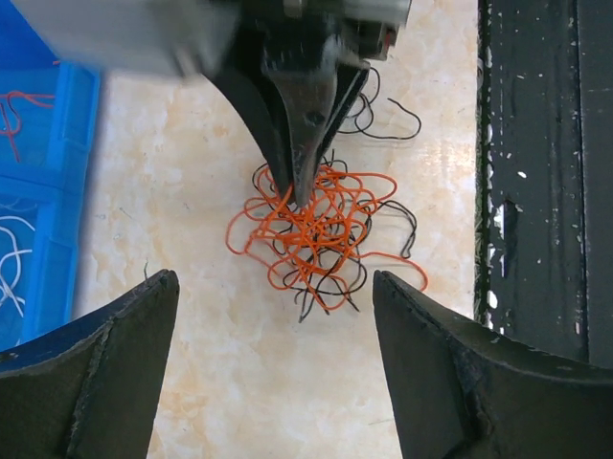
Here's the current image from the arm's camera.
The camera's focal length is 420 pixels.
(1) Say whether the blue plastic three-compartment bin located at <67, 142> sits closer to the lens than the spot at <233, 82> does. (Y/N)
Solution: N
